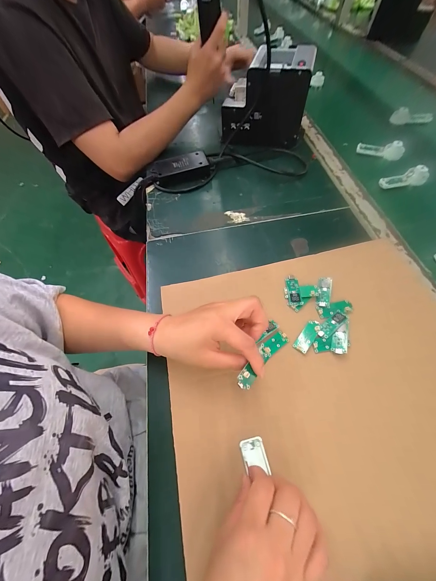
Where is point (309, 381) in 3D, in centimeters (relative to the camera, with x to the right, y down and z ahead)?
(12.1, 12.0, 29.6)

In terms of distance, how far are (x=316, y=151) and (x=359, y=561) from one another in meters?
0.660

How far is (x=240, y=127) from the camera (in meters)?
0.502

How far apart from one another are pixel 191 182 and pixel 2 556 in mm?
536

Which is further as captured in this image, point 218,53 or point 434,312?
point 218,53

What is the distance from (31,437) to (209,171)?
49.5 cm

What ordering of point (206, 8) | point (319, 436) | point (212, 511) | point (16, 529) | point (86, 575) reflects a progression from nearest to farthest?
point (16, 529) < point (86, 575) < point (212, 511) < point (319, 436) < point (206, 8)

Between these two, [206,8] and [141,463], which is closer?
[141,463]

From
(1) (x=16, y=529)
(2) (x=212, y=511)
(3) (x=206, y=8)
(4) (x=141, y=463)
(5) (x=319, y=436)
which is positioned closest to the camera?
(1) (x=16, y=529)

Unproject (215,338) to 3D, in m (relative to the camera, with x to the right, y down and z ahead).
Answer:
(-0.003, 0.048, 0.226)

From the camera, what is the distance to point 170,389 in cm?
29.0

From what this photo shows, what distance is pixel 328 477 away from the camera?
0.831ft

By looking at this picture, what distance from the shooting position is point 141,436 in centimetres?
32.3

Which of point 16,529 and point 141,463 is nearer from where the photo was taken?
point 16,529

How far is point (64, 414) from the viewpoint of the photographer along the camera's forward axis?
0.616 ft

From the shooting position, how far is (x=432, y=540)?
0.223m

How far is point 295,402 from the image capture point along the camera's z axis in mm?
285

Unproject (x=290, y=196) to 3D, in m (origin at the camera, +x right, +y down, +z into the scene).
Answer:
(0.148, -0.192, 0.456)

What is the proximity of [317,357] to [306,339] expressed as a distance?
28 mm

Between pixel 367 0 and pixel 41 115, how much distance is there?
1599mm

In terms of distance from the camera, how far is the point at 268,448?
0.849 feet

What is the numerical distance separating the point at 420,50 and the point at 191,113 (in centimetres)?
115.4

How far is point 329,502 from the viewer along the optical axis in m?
0.240
